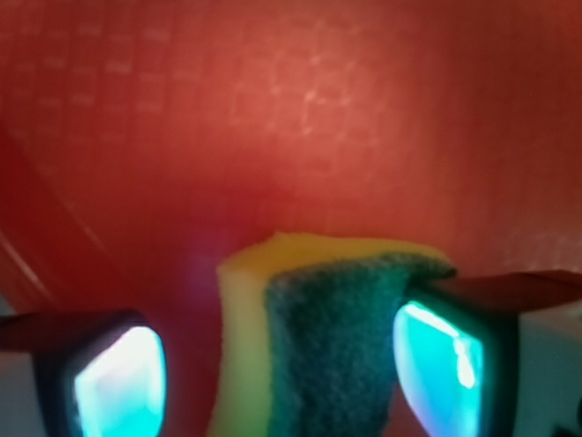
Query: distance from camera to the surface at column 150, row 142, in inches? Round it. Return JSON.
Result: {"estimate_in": 3}
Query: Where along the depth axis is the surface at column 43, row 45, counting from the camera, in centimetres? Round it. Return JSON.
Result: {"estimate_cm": 7}
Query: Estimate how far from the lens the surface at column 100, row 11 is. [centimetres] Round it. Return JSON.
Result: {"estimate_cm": 7}
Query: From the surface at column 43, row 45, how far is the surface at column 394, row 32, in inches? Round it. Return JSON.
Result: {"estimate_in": 4}
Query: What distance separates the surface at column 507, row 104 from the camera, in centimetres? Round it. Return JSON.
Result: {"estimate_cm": 8}
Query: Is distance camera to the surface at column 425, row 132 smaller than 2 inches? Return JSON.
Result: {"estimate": false}
